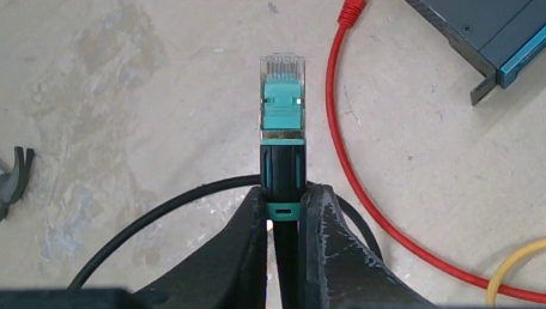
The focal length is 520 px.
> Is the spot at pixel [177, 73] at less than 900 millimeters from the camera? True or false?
True.
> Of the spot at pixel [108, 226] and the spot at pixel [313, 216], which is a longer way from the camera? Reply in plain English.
Probably the spot at pixel [108, 226].
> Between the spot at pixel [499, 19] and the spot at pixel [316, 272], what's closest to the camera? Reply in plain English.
Should be the spot at pixel [316, 272].
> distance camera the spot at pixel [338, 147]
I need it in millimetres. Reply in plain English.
I'd estimate 352 millimeters.
